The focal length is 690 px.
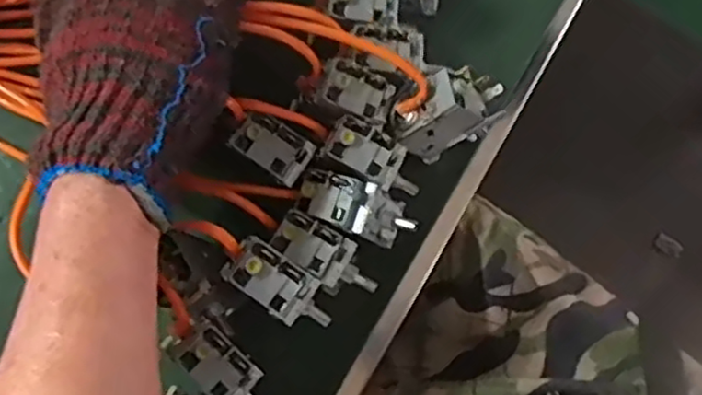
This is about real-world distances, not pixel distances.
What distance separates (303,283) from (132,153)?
95 mm

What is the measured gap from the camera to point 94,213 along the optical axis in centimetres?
26.3

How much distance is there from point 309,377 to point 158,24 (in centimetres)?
19.5

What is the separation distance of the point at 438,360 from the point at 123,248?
228 mm

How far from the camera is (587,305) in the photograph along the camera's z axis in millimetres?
443

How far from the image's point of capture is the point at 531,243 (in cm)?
47.5

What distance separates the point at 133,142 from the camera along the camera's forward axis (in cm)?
27.1

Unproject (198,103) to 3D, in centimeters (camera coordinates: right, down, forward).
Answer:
(-6.3, -3.9, 28.4)

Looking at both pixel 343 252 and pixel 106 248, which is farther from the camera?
pixel 343 252

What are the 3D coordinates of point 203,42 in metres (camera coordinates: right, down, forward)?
(-0.061, -0.064, 0.284)

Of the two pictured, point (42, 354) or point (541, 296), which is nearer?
point (42, 354)

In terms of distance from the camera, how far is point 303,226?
0.329 metres

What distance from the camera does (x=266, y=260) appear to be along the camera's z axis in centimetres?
30.7

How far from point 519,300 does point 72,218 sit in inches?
11.09

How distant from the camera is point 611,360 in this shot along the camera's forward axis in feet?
1.362

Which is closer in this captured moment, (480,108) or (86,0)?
(86,0)

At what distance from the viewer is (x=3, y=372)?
0.814ft

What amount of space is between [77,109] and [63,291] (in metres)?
0.072

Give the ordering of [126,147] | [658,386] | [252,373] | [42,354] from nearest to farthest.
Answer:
[42,354], [126,147], [252,373], [658,386]

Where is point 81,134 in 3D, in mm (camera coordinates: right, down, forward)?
(-103, -24, 265)

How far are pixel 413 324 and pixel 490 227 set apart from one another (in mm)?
86

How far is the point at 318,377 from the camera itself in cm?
36.7

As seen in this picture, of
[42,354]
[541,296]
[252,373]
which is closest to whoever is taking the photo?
[42,354]
